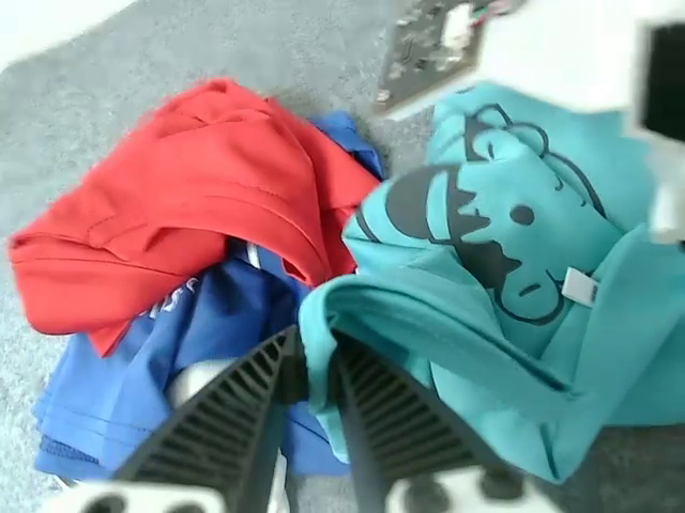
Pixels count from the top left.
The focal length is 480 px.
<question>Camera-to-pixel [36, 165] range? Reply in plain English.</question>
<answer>I'd say 17.8 inches.</answer>
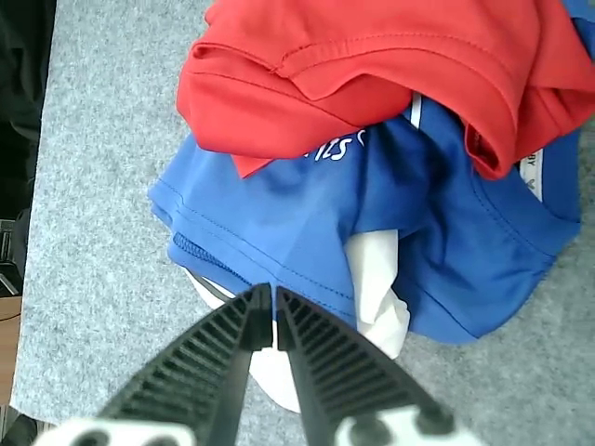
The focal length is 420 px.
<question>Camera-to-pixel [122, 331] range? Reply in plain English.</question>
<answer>I'd say 13.5 inches.</answer>
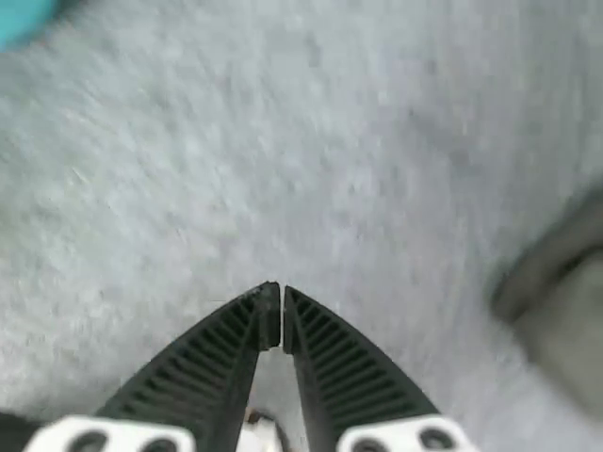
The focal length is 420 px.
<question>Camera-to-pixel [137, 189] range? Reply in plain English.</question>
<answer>I'd say 8.2 inches.</answer>
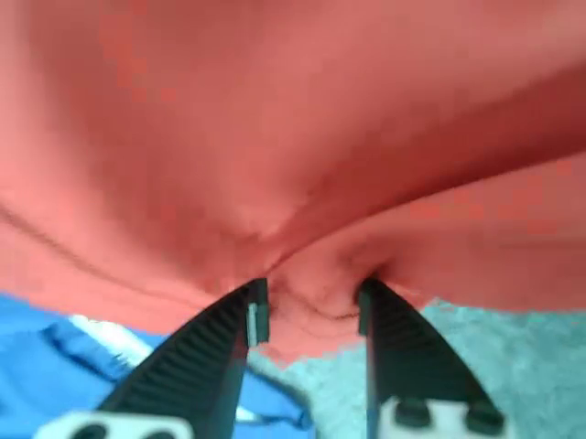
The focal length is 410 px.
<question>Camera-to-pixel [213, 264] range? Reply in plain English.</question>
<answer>I'd say 5.2 inches.</answer>
